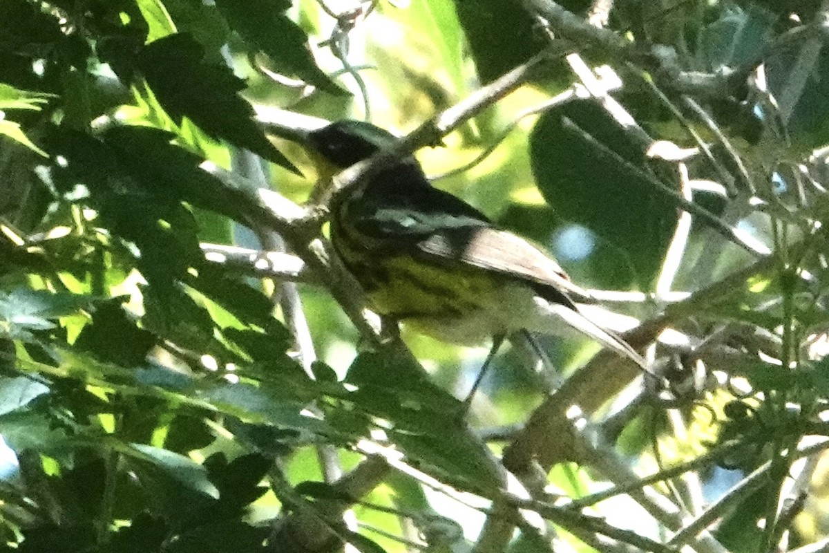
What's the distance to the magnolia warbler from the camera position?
51.8 cm

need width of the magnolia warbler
4.1 cm

